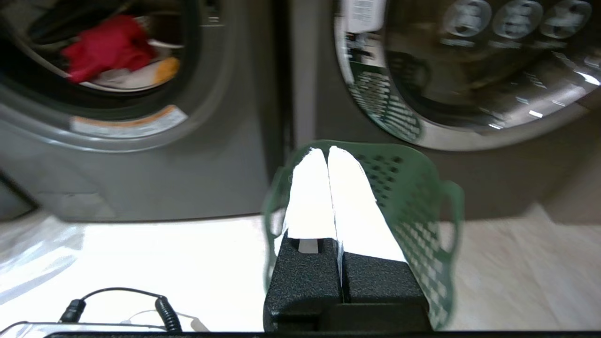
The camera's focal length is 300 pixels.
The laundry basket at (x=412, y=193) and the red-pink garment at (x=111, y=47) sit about 719 mm from each other.
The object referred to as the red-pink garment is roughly 182 mm long.
